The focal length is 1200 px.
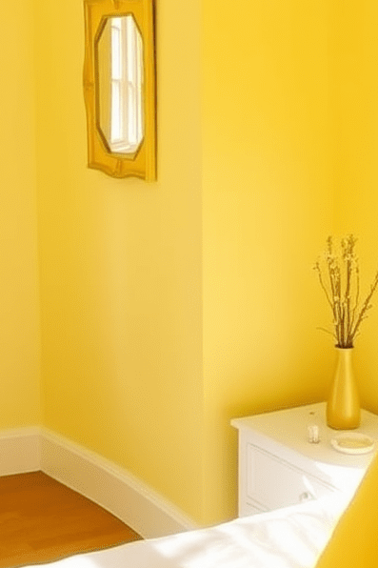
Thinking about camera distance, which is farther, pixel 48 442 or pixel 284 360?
pixel 48 442

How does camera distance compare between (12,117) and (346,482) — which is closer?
(346,482)

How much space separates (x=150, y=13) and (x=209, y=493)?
1519 millimetres

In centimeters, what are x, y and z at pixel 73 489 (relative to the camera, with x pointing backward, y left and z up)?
(-457, 44, -78)

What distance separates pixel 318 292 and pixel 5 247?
136cm

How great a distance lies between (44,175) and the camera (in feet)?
15.1

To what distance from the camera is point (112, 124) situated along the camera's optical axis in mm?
4076

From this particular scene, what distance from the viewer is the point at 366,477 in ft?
8.20

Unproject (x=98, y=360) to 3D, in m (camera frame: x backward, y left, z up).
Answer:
(-4.36, 0.33, -0.28)

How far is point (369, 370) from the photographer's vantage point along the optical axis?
3.85 m

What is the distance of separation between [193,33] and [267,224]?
24.9 inches

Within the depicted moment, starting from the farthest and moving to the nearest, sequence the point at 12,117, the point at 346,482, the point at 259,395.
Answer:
the point at 12,117 > the point at 259,395 > the point at 346,482

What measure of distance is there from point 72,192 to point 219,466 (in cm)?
122

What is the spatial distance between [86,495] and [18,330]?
2.32 ft

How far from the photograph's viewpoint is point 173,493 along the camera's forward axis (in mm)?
3969

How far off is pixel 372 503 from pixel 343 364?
1184mm

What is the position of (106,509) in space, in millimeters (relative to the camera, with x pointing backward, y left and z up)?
(-4370, 300, -817)

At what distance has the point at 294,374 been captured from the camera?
12.8 ft

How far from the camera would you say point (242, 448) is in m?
3.69

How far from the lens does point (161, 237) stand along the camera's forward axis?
3.88 metres

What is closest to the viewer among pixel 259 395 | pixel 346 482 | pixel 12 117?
pixel 346 482

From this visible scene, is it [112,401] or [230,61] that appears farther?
[112,401]

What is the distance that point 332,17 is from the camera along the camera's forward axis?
12.5 ft
